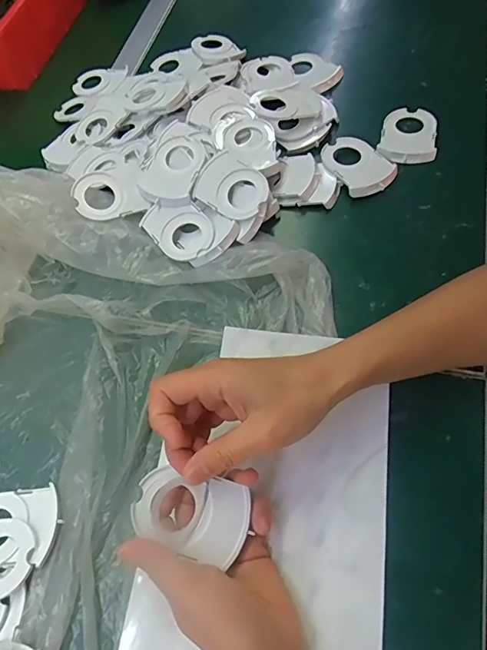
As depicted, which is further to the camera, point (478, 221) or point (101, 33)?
point (101, 33)

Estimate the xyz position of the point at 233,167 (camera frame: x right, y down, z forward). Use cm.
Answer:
(-1.0, -15.6, 46.2)

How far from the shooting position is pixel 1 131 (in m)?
0.789

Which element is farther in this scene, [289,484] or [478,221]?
[478,221]

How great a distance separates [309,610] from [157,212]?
36.4 cm

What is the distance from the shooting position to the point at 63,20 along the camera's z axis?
67.9 centimetres

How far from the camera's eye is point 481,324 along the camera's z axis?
32.2 centimetres

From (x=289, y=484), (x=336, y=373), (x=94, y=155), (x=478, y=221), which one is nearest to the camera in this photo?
(x=336, y=373)

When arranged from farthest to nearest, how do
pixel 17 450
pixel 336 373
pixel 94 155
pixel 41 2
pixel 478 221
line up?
pixel 41 2 → pixel 94 155 → pixel 478 221 → pixel 17 450 → pixel 336 373

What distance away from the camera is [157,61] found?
0.623 metres

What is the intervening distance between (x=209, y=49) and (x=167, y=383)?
0.495 metres

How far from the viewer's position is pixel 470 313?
31.8 cm

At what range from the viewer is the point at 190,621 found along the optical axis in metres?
0.265

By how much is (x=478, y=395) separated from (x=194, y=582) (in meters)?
0.254

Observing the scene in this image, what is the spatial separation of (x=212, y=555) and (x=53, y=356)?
0.237m

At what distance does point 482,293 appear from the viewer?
12.78 inches

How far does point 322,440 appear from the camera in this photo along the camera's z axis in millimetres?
357

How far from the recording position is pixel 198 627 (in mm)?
264

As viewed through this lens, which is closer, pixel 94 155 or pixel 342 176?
pixel 342 176

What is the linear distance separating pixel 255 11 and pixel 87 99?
1.249ft

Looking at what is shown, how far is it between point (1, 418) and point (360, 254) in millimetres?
356

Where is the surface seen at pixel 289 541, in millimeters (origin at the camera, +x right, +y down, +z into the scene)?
(33, 155, 334)

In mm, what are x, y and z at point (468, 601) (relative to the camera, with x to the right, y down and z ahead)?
(146, 180, 303)
